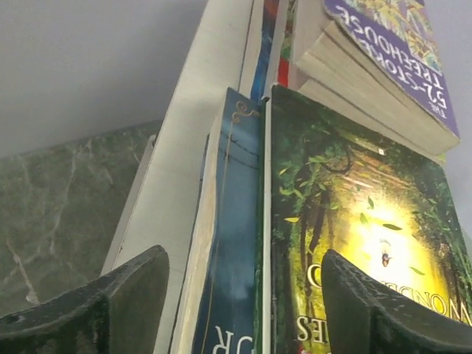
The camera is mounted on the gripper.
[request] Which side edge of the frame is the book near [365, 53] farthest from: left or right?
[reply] left
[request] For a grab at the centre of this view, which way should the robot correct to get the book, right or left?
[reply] right
